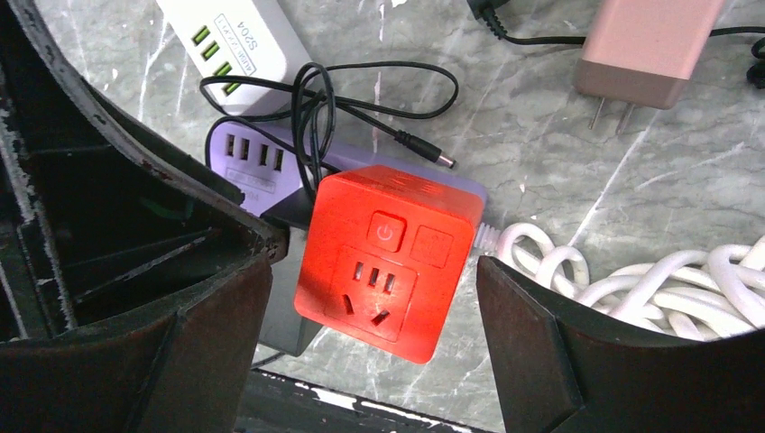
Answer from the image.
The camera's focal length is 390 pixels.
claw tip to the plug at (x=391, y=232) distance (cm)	1.8
